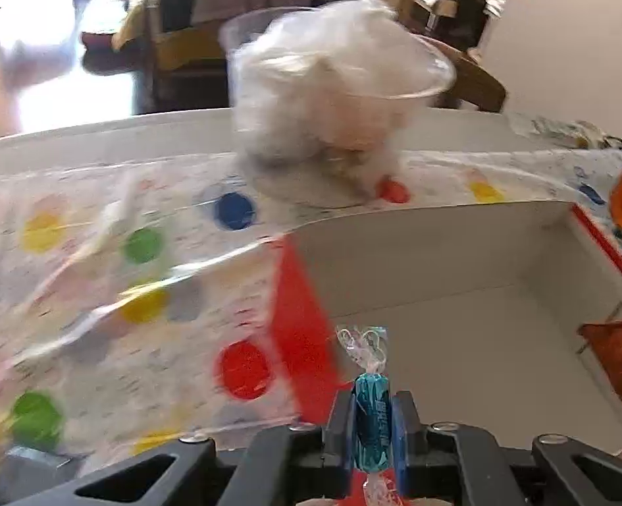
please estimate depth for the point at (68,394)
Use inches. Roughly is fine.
13

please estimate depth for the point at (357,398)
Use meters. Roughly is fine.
0.13

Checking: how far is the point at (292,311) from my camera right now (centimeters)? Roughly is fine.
32

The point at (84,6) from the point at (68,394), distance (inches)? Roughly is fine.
137

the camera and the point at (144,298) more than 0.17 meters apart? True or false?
True.

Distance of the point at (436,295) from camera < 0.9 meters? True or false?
True.

